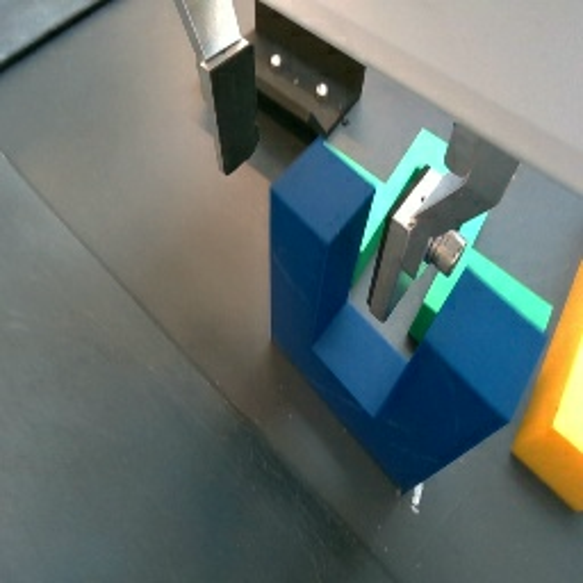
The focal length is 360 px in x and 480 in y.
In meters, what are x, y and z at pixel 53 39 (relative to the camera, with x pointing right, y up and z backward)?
(-0.226, 0.184, -0.344)

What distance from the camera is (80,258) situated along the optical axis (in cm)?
22.3

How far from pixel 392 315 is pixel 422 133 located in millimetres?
104

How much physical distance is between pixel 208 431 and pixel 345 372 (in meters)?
0.071

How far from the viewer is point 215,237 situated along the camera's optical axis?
0.253 m

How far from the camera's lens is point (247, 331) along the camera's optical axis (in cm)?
22.4

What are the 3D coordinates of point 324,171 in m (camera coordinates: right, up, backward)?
(0.016, 0.036, -0.141)

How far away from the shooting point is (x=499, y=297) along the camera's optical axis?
0.394ft

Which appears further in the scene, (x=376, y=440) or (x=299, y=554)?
(x=376, y=440)

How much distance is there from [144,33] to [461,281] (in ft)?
1.175

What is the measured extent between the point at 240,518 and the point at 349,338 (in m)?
0.083

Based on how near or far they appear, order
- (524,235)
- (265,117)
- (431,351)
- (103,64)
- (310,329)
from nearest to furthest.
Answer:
(431,351), (310,329), (524,235), (265,117), (103,64)

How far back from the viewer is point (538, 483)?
0.627 ft

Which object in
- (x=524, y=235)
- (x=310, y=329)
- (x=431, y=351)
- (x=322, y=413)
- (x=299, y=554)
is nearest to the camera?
(x=431, y=351)

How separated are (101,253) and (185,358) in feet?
0.312

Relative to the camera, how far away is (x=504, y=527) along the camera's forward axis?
0.599ft

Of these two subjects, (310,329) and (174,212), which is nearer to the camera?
(310,329)

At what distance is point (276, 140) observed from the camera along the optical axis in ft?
0.962

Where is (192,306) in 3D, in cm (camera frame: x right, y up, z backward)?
(-6.0, -0.7, -23.0)

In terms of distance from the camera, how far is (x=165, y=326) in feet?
0.736

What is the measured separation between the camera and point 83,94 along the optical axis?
312 mm

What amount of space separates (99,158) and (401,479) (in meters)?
0.276

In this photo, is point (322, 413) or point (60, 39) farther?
point (60, 39)
